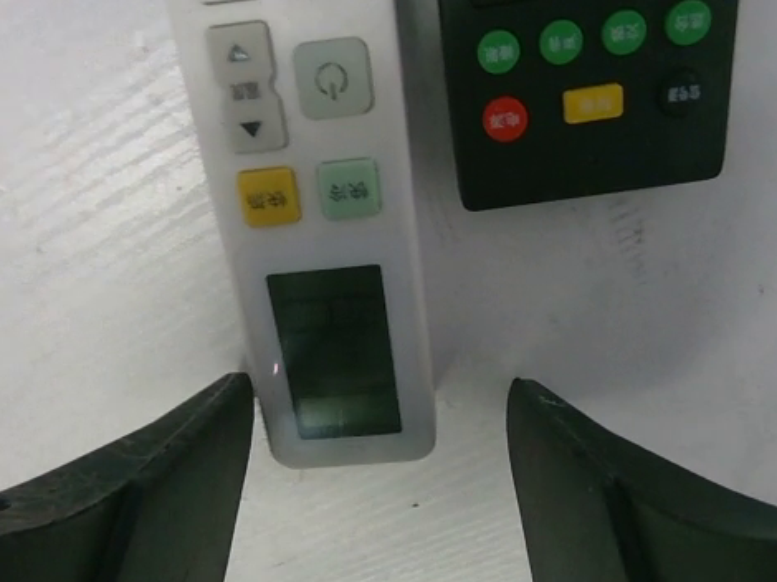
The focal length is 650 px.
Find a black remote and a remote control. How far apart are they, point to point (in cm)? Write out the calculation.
Black remote: at (584, 48), depth ~ 10.3 cm
Remote control: at (308, 164), depth ~ 11.0 cm
Difference across the image ~ 4.8 cm
Depth difference = 11.0 - 10.3 = 0.7 cm
Distance = sqrt(difference across the image**2 + depth difference**2) = sqrt(4.8**2 + 0.7**2) = 4.9 cm
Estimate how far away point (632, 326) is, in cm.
14.1
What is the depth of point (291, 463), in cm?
13.8
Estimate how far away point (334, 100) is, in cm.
10.5
